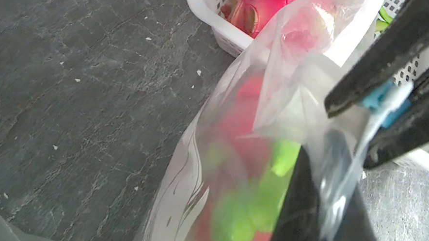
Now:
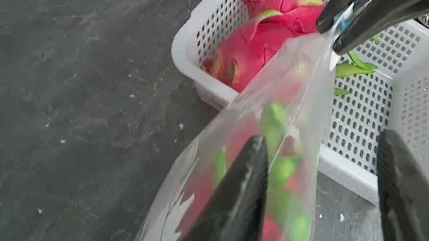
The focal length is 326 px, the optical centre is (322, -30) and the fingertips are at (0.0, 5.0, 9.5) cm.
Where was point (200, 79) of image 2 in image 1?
[218, 25]
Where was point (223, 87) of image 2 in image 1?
[242, 35]
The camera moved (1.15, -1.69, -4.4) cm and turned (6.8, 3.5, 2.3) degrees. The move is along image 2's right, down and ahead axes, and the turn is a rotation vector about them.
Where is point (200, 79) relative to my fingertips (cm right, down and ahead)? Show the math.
Match in image 1: (218, 25)
Lens distortion: small
Without the rotation = (218, 25) rotated by (-6.8, -3.5, -2.3) degrees = (195, 72)
Parallax in y = 72 − 79 = -7 px, too small to triangulate
Depth ≈ 32.9 cm
Right of the camera ≈ -12.3 cm
Down from the camera ≈ 10.3 cm
From the fingertips = (right, down, depth) − fingertips = (-12.3, 10.3, 32.9) − (0.0, 5.0, 9.5) = (-12.3, 5.3, 23.4) cm
Is that point where the fingertips would close? no
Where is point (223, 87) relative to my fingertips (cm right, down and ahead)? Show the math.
Match in image 1: (242, 35)
Lens distortion: small
Without the rotation = (242, 35) rotated by (-6.8, -3.5, -2.3) degrees = (221, 82)
Parallax in y = 82 − 87 = -5 px, too small to triangulate
Depth ≈ 33.3 cm
Right of the camera ≈ -10.1 cm
Down from the camera ≈ 11.2 cm
From the fingertips = (right, down, depth) − fingertips = (-10.1, 11.2, 33.3) − (0.0, 5.0, 9.5) = (-10.1, 6.2, 23.8) cm
Is that point where the fingertips would close? no
